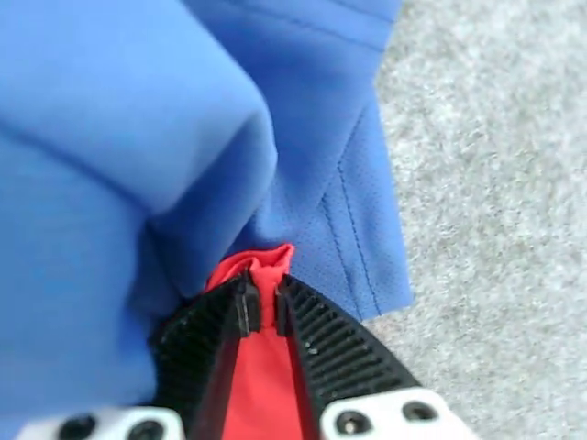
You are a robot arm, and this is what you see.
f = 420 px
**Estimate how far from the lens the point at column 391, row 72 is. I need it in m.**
roughly 0.111 m

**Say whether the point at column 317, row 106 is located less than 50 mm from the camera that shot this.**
nope

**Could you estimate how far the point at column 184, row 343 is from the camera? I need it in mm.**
roughly 93 mm

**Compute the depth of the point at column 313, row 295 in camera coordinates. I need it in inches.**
roughly 4.4 in

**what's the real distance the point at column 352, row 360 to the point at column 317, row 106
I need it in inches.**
roughly 2.4 in

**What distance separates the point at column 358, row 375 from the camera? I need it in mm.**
roughly 85 mm

